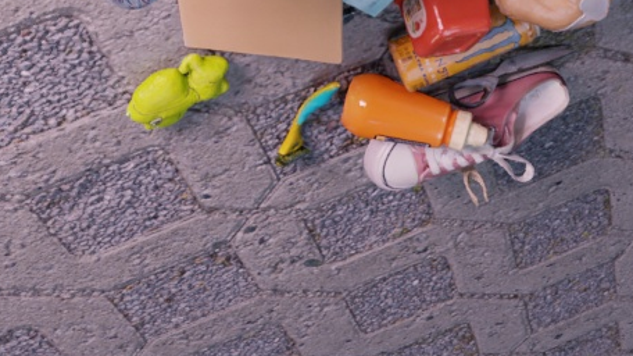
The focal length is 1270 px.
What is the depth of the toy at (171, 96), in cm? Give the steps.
Edges: (130, 118), (226, 59)
Physical span across the view ≈ 10.7 cm
Span in pixels = √((226 − 130)² + (118 − 59)²) = 113 px
Depth = focal length × physical span ÷ span in pixels = 1270 × 10.7 ÷ 113 = 120.3 cm
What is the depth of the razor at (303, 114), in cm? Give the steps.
Edges: (328, 82), (280, 165)
Physical span across the view ≈ 9.9 cm
Span in pixels = √((328 − 280)² + (165 − 82)²) = 96 px
Depth = focal length × physical span ÷ span in pixels = 1270 × 9.9 ÷ 96 = 131.0 cm
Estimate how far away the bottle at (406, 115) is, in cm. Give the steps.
Edges: (343, 102), (488, 131)
Physical span across the view ≈ 15.1 cm
Span in pixels = √((488 − 343)² + (131 − 102)²) = 148 px
Depth = focal length × physical span ÷ span in pixels = 1270 × 15.1 ÷ 148 = 129.6 cm
